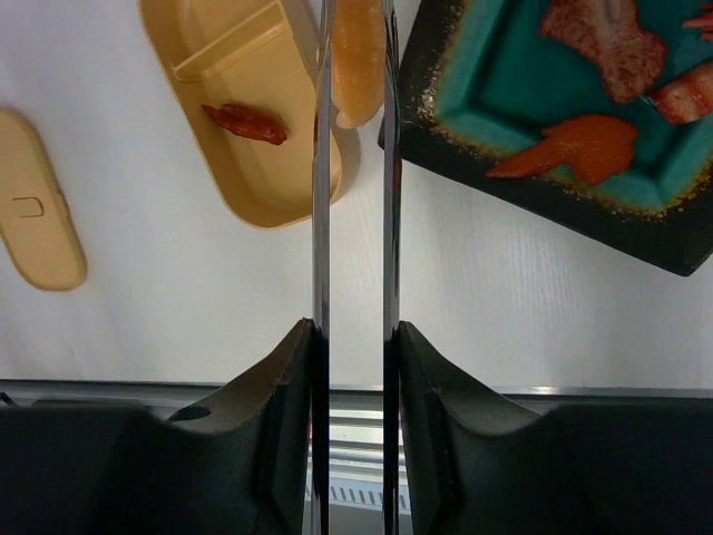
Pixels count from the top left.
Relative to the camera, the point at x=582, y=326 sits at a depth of 12.3 inches.
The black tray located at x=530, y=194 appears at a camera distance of 10.5 inches.
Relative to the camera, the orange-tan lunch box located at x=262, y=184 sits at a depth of 13.6 inches.
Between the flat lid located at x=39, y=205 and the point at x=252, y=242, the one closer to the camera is the point at x=252, y=242.
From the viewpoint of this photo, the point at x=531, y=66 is 9.9 inches away.
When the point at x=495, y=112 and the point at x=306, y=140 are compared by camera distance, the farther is the point at x=306, y=140.
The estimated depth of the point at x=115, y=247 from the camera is 17.2 inches.
